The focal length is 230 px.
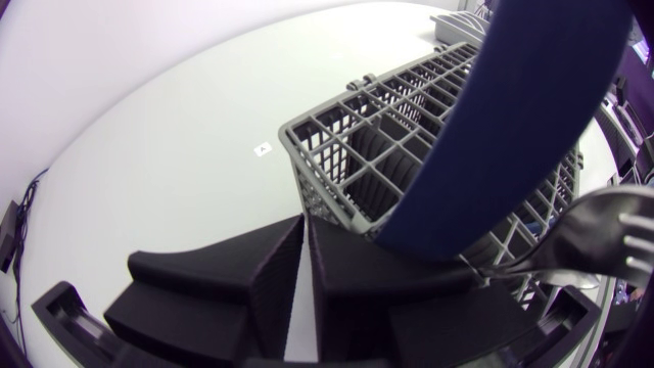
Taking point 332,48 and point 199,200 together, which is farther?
point 332,48

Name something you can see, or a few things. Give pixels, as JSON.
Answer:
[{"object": "blue handle", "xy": [511, 122]}]

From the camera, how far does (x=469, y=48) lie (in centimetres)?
15.5

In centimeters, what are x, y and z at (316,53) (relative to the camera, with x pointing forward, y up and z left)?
(39.0, 20.8, 0.2)

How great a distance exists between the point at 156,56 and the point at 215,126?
1.034 feet

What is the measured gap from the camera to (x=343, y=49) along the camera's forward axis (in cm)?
39.8

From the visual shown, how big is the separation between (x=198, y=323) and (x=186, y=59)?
57.9cm

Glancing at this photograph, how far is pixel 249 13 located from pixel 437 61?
0.516 meters

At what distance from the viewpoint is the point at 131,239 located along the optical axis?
0.191 metres

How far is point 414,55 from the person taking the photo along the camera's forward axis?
38.7 centimetres

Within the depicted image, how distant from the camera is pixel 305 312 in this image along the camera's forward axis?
0.158 metres

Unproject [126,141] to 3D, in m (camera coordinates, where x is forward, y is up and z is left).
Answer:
(0.285, 0.042, 0.316)

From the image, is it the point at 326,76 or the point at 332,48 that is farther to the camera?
the point at 332,48

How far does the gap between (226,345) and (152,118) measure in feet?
1.312

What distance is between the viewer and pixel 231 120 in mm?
291

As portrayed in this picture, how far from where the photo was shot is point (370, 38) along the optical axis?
0.433 m

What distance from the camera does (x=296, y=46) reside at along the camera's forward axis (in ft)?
1.357

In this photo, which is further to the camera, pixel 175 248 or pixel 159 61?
pixel 159 61
